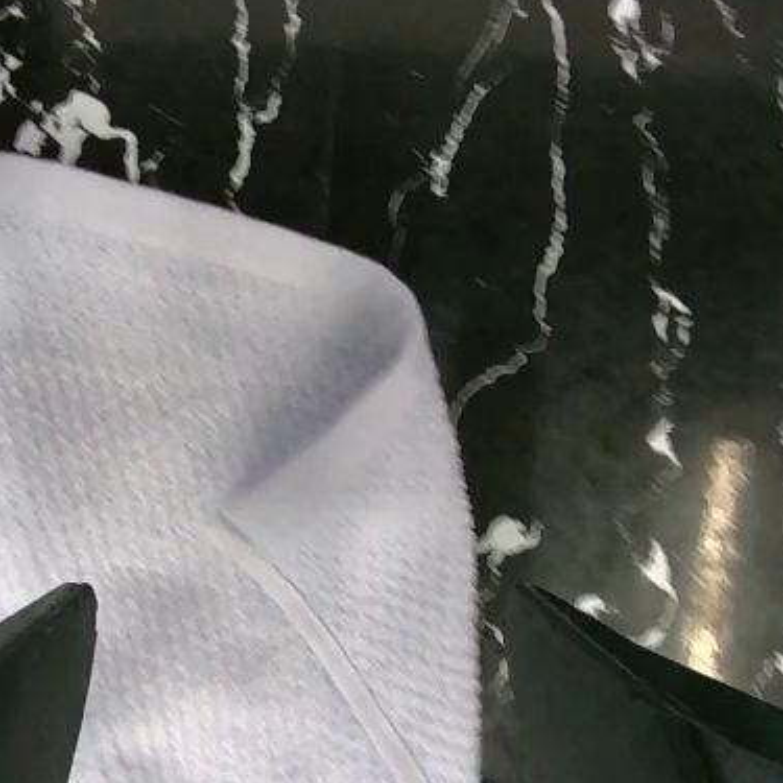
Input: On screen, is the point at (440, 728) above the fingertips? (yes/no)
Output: no
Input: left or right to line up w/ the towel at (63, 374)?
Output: left
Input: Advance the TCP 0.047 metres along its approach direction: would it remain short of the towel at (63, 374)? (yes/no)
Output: yes
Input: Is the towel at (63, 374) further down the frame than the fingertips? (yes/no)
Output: no
